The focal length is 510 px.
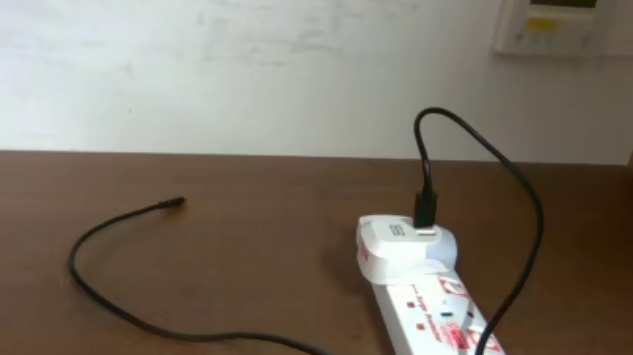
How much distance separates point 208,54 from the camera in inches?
22.26

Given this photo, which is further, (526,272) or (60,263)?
(526,272)

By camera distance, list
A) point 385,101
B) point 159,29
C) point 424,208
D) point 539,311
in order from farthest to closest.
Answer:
point 385,101 → point 159,29 → point 539,311 → point 424,208

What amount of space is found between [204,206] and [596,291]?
0.362m

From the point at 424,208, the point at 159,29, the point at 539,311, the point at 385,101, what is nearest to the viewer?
the point at 424,208

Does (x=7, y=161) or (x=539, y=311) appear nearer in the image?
(x=539, y=311)

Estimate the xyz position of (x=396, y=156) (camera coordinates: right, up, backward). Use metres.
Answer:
(0.101, 0.026, -0.659)

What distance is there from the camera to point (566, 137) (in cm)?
68.6

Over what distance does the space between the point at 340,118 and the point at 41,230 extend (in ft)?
1.146

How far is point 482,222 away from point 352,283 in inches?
7.46

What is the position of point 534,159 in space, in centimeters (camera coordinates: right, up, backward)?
(29.0, 2.3, -69.3)

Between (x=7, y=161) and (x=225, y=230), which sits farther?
(x=7, y=161)

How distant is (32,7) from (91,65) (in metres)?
0.077

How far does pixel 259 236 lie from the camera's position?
0.460 metres

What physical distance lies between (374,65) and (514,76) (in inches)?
6.90

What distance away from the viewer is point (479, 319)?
1.142 feet

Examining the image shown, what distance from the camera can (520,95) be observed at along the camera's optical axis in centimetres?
64.8

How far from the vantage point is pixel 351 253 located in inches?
17.73

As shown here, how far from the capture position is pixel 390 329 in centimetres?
35.2

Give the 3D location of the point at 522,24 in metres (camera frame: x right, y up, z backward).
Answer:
(0.231, 0.172, -0.596)

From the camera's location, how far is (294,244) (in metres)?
0.455

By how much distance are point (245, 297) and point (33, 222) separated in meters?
0.217

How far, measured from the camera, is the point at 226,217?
486 mm
